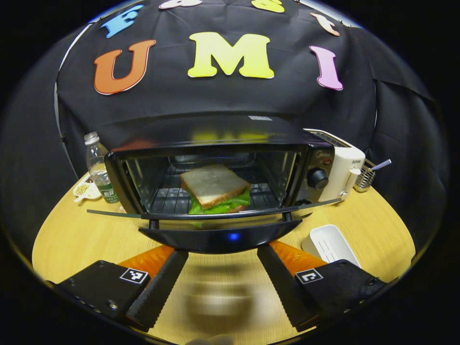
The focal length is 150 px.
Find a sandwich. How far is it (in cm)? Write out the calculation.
Position in the image: (218, 190)
Opposite edges: (186, 191), (249, 186)
Size in pixels = sqrt((249 - 186)^2 + (191 - 186)^2) = 63 px
Actual size ≈ 10.6 cm
Depth = focal length * actual size / size in pixels = 150 * 10.6 / 63 = 25.2 cm
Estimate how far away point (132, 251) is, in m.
0.22
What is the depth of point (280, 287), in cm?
7.0
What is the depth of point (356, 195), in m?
0.34
